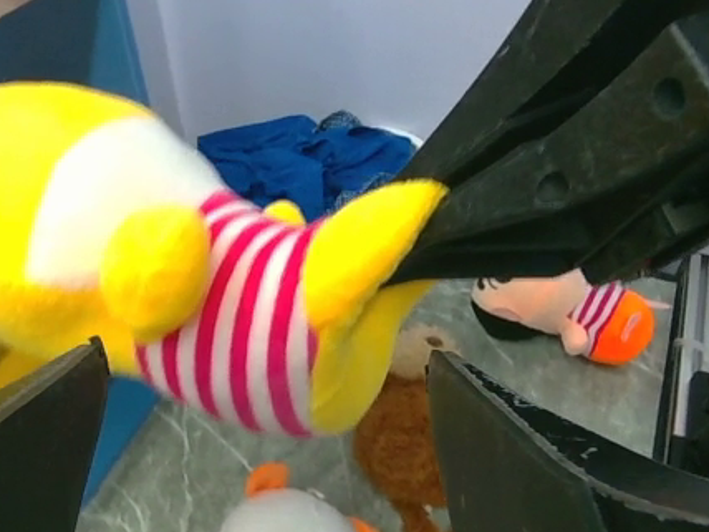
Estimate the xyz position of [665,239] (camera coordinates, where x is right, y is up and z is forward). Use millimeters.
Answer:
(77, 6, 169)

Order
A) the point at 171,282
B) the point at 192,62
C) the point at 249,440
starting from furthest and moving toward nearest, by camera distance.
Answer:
1. the point at 192,62
2. the point at 249,440
3. the point at 171,282

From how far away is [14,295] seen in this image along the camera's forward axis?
0.163 metres

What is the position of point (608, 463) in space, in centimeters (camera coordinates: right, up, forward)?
(3.2, -2.5, 8.5)

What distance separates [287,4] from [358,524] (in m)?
0.604

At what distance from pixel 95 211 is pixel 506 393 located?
4.52 inches

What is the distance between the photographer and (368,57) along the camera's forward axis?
2.632ft

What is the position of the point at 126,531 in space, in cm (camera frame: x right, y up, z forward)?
(-19.6, -22.8, 53.3)

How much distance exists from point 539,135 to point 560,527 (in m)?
0.108

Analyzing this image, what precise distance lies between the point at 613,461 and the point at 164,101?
3.078 ft

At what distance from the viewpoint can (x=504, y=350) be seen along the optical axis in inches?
27.16

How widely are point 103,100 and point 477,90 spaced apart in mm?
114

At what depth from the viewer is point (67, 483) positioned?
0.387ft

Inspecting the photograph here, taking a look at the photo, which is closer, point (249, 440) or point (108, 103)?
point (108, 103)

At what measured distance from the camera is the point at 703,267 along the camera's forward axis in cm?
78.5

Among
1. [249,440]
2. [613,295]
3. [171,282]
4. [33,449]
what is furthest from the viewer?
[613,295]

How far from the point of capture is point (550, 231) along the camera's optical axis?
18.6 centimetres

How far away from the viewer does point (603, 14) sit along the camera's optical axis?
133mm

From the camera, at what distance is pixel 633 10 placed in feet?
0.437

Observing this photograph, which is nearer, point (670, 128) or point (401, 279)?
point (670, 128)

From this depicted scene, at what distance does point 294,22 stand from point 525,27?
714 millimetres

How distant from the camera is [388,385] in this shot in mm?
553
